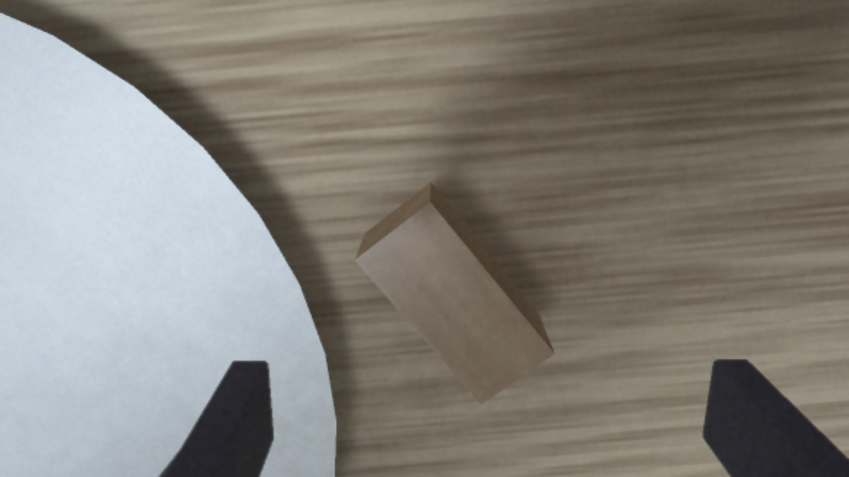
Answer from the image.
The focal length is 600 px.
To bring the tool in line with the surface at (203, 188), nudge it left.
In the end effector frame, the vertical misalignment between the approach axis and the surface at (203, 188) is one centimetre up.
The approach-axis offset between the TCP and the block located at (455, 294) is seven centimetres.
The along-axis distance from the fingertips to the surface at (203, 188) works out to nine centimetres.
